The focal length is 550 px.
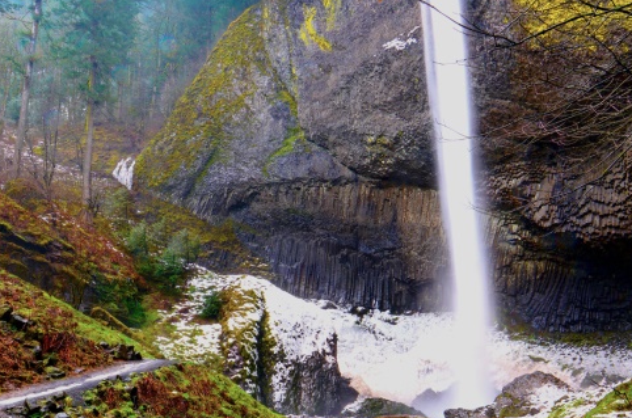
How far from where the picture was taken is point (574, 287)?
1977 cm

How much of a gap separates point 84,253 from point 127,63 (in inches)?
520

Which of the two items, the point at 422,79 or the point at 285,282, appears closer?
the point at 422,79

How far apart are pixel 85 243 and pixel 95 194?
29.8ft

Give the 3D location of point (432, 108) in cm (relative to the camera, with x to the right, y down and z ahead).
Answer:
(410, -345, 2035)

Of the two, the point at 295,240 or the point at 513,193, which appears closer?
the point at 513,193

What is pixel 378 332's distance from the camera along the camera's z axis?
2295 centimetres

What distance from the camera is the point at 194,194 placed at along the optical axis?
89.7 feet

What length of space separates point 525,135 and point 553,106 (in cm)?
43

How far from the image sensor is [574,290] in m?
19.8

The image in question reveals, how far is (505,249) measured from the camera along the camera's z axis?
68.2ft

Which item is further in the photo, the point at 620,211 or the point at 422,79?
the point at 422,79

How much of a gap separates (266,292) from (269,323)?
230 centimetres

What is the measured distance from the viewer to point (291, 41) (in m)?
27.2

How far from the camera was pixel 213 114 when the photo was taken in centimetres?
2849

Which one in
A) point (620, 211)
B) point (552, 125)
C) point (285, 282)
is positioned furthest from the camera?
point (285, 282)

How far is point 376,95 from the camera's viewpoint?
72.3 feet

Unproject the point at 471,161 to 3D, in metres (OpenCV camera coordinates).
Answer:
(5.49, -1.55, 20.07)

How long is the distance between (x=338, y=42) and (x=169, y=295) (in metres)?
12.9

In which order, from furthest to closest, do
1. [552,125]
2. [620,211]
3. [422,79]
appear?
[422,79]
[620,211]
[552,125]

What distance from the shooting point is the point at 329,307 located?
2377 cm

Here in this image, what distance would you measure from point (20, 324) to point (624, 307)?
18.8 metres

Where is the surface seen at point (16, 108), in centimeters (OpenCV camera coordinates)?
(-1957, -639, 3661)
